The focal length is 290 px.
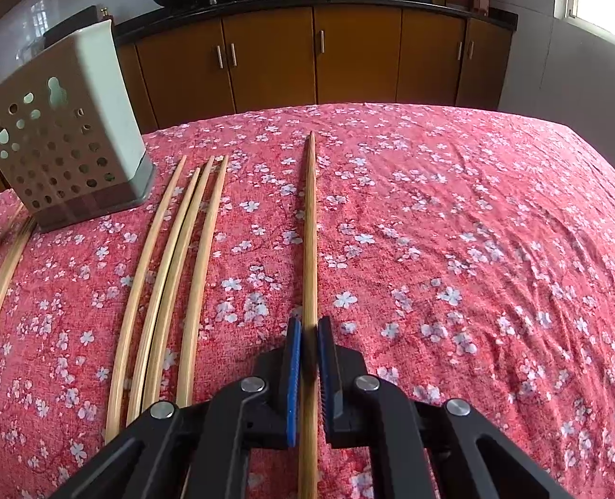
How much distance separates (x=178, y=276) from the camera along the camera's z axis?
0.150 metres

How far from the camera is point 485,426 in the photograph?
0.051m

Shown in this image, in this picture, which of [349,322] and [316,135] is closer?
[349,322]

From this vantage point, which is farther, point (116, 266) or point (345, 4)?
point (345, 4)

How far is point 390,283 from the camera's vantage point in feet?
0.476

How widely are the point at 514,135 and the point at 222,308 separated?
0.371 metres

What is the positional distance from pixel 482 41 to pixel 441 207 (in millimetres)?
1628

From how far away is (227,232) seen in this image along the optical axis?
175 millimetres

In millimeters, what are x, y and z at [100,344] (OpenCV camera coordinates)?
(-112, 51, 124)

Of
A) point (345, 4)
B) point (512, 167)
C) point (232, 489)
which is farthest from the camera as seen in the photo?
point (345, 4)

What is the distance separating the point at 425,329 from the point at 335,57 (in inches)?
52.22

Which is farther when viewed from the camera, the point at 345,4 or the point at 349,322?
the point at 345,4

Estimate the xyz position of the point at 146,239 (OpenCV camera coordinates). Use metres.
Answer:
(-0.102, -0.007, 0.166)

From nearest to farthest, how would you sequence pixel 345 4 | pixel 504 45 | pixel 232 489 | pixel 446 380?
pixel 232 489, pixel 446 380, pixel 345 4, pixel 504 45

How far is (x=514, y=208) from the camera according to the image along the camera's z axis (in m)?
0.184

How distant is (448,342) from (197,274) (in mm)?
131

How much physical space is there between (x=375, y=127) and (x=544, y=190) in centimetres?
17.8

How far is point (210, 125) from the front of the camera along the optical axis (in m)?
0.282

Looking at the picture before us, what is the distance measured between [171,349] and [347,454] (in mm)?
93

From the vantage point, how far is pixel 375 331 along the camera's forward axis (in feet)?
0.420

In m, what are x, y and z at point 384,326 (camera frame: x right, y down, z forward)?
(0.036, 0.036, 0.130)

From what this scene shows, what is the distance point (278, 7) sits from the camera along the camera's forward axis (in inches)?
34.81

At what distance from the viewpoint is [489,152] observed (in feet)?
0.790
